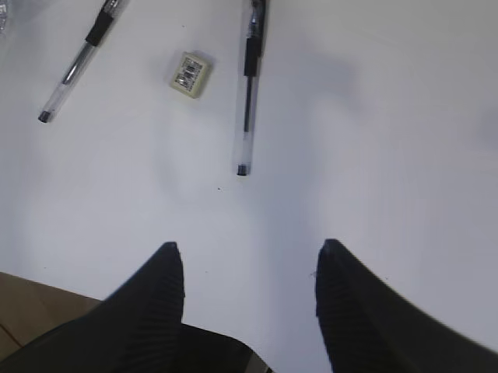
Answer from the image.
Q: How far are the gripper fingertips from the pen @ (56,100) (centimeters)?
A: 29.8
